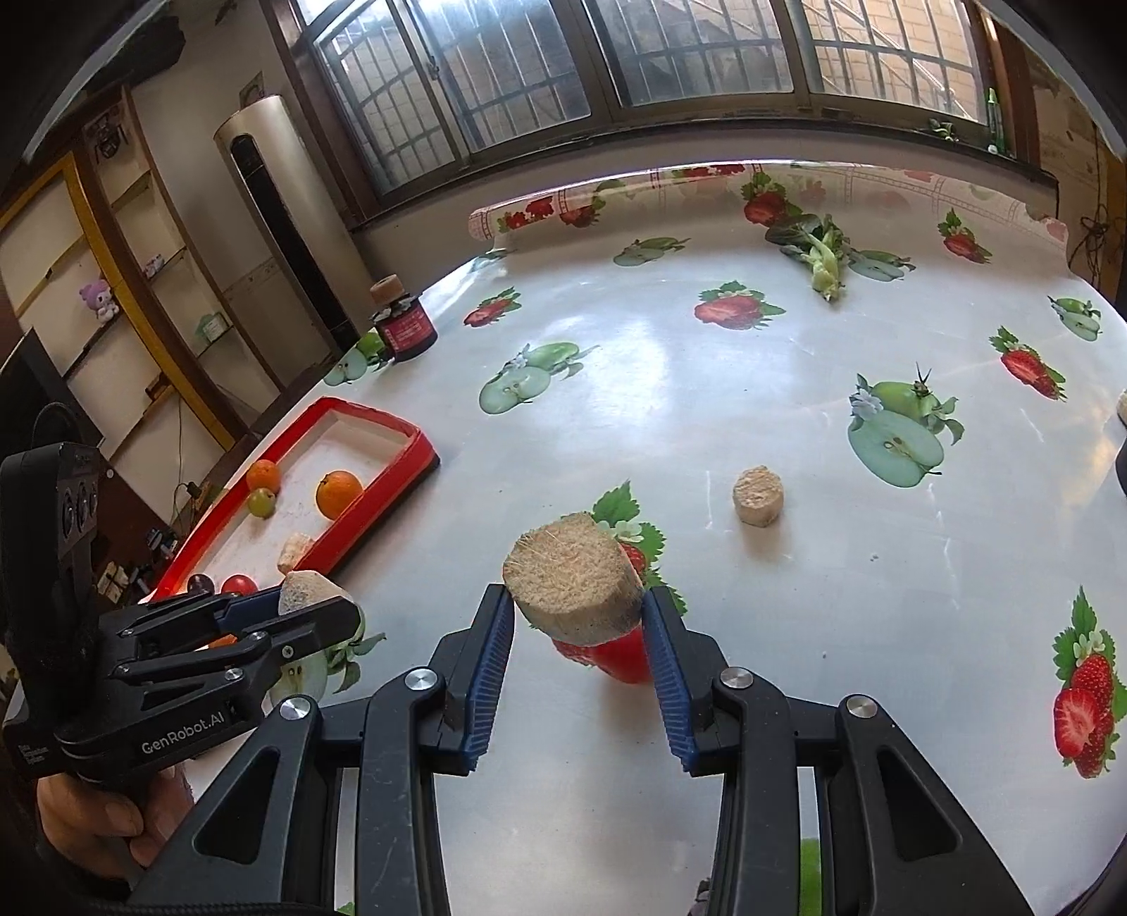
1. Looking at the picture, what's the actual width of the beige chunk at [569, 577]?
32 mm
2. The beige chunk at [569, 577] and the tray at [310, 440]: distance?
382 mm
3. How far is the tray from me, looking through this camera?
380 mm
